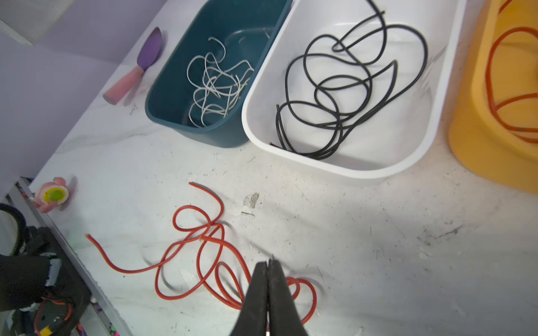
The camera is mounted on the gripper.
For 'the gripper does not have the purple trowel @ x=113, y=96 on its ___ side' to be accurate in the camera view, which word goes in the blank, left or right?
right
To approach the white tub @ x=389, y=142, should a gripper at the image's centre head right or left in the picture?
right
Would nudging the camera leftward bring the white tub @ x=389, y=142 closer to the middle of the view?
no
